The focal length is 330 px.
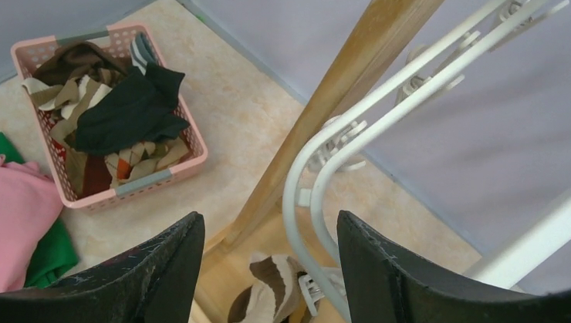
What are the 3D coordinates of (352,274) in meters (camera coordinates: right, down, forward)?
(0.024, 0.041, 0.120)

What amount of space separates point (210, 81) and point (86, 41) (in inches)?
8.76

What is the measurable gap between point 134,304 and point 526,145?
579 millimetres

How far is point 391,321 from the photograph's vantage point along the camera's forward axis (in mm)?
80

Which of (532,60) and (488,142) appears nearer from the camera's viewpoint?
(532,60)

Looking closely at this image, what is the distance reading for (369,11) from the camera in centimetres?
15.0

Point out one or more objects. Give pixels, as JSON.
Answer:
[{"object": "clipped striped sock", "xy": [276, 292]}]

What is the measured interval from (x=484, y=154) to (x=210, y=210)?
465 millimetres

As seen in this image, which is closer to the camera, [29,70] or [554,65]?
[554,65]

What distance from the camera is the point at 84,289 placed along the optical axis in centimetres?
6.3

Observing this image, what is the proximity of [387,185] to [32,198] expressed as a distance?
60.3 cm

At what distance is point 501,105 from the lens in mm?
485

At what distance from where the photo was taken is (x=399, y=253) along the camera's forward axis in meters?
0.095

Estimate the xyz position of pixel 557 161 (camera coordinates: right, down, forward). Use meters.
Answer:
(0.393, 0.000, 0.484)

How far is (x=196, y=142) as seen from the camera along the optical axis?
54.3cm

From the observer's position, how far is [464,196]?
24.66 inches

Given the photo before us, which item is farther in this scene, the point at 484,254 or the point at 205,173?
the point at 484,254

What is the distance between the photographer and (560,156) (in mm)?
476
